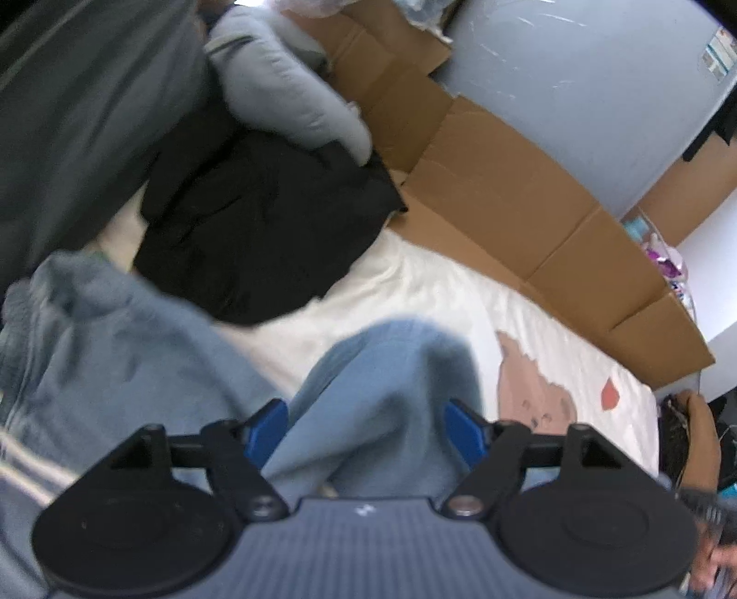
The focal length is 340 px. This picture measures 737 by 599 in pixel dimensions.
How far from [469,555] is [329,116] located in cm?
38.1

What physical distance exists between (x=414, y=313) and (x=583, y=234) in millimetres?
355

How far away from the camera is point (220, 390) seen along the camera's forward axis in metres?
0.257

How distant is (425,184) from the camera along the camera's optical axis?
59.9cm

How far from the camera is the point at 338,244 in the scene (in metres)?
0.361

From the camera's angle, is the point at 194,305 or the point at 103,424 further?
the point at 194,305

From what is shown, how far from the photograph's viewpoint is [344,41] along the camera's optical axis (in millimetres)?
422

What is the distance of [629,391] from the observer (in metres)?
0.550

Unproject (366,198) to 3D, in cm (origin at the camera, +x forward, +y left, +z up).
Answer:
(37.0, 0.2, 13.5)

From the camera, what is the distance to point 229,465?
0.072 metres

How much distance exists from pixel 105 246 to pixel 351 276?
0.959 ft

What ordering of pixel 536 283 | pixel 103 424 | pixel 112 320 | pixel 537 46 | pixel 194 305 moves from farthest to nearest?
pixel 536 283 → pixel 537 46 → pixel 194 305 → pixel 112 320 → pixel 103 424

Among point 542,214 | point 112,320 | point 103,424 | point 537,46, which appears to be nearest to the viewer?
point 103,424

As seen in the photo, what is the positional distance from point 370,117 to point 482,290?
35.3 centimetres

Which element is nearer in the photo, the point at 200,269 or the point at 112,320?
the point at 112,320

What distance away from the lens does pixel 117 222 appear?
0.291 meters

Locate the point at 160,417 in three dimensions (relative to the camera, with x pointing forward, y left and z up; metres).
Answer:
(0.238, 0.172, -0.082)

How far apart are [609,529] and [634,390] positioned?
736mm

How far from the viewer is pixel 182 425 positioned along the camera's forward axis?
0.769 feet

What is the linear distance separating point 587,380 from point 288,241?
544mm

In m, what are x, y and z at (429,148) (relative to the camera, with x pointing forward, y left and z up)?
(0.548, -0.109, 0.300)

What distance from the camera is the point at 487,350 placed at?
44.0 centimetres

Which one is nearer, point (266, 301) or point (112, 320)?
point (112, 320)
